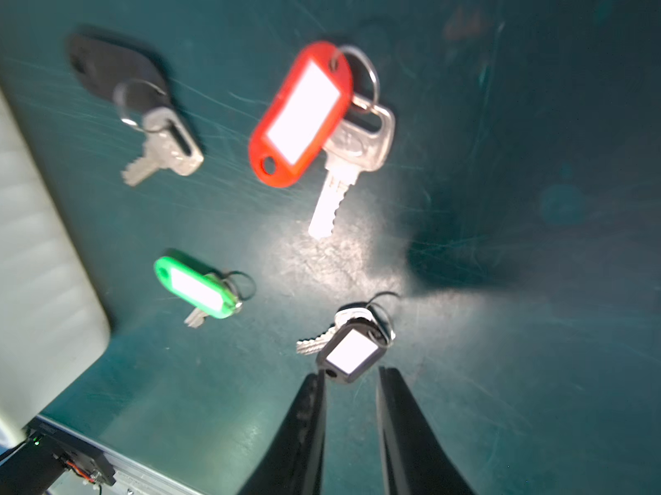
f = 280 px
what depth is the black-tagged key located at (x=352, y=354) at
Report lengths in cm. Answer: Roughly 13.4 centimetres.
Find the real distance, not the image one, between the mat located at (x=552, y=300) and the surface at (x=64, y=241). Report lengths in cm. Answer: Roughly 25.1 centimetres.
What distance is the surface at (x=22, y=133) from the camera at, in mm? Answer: Roughly 155 millimetres.
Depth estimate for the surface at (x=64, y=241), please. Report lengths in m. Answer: Roughly 0.176 metres.
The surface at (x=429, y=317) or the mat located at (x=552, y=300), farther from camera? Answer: The surface at (x=429, y=317).
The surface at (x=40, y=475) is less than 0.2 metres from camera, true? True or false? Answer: False.
